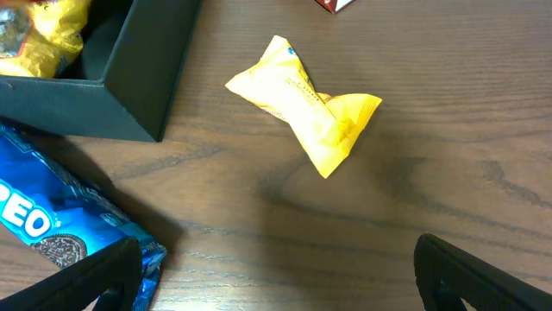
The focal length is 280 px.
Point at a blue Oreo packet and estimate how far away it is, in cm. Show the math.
Location: (54, 208)
Edge pixels: (44, 255), (93, 188)
Apparent span = sqrt((93 - 44)^2 + (255 - 188)^2) = 83 px
Physical span: about 5.0 cm
Distance = focal length * physical span / apparent span = 280 * 5.0 / 83 = 16.9 cm
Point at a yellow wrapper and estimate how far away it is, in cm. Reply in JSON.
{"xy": [326, 119], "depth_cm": 18.6}
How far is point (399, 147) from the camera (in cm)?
22.0
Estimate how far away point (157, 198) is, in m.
0.208
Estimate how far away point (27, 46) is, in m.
0.223
